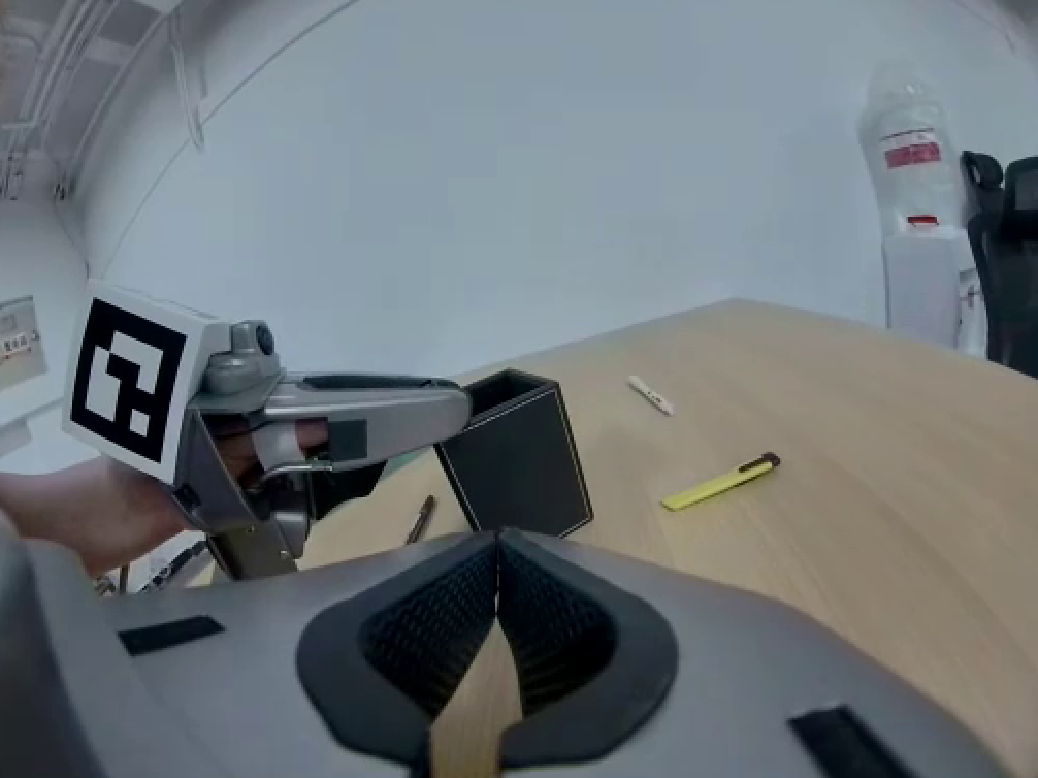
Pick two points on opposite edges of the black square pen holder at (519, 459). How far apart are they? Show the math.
Physical size ≈ 8.5 cm
Edge pixels: (446, 476), (574, 442)
Size in the image = sqrt((574 - 446)^2 + (476 - 442)^2) = 132 px
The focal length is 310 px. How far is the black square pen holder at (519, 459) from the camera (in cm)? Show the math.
Depth = focal length * physical size / size in the image = 310 * 8.5 / 132 = 20.0 cm
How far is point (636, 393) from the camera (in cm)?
40.9
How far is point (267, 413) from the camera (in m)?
0.115
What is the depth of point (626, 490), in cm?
24.1
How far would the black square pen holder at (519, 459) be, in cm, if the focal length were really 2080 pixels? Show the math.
Depth = focal length * physical size / size in the image = 2080 * 8.5 / 132 = 133.9 cm
